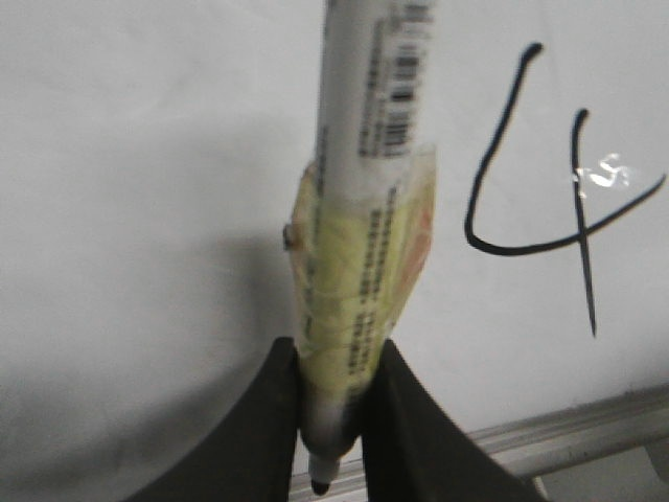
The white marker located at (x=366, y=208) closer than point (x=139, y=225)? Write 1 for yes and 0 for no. 1
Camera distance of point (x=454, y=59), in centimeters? 15.1 centimeters.
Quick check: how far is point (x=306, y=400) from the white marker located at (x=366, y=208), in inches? 1.9 inches.
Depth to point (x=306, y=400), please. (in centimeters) 10.1 centimeters.
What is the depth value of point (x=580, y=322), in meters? 0.187 meters.
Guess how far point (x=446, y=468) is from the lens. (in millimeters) 68 millimeters.
